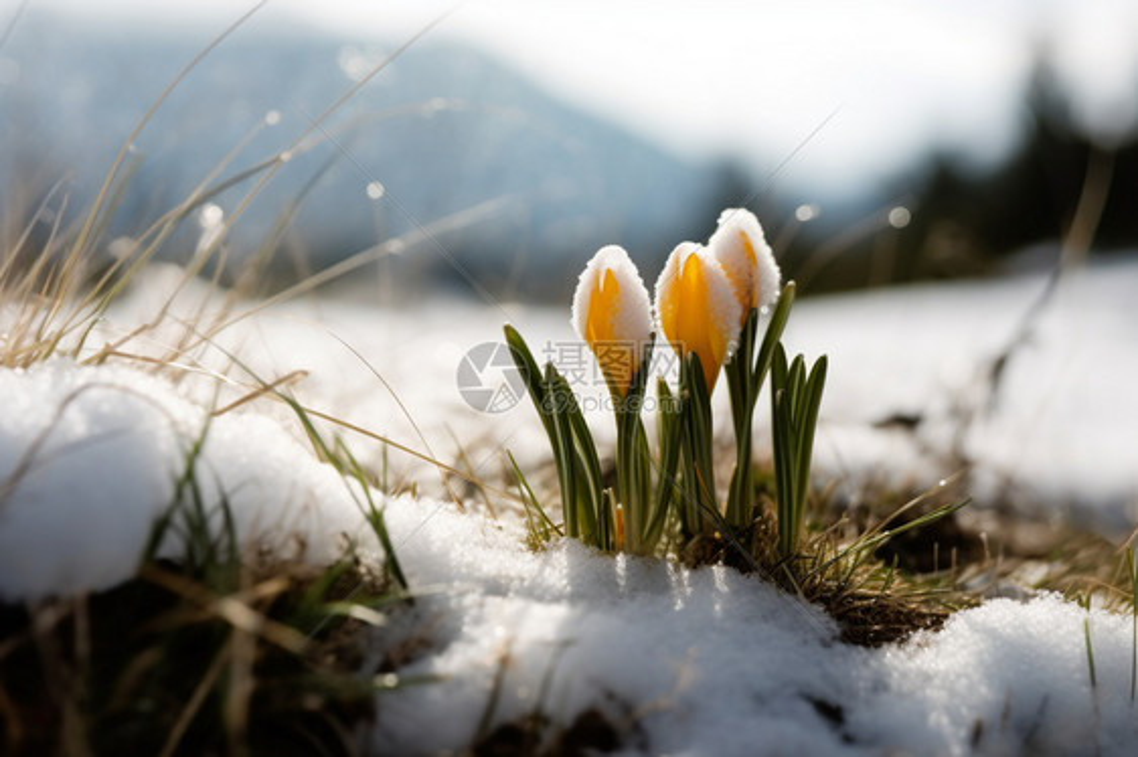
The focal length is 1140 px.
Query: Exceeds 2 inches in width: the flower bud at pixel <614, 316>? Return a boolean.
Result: False
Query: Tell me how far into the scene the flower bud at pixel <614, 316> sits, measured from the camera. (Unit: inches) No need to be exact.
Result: ~10 inches
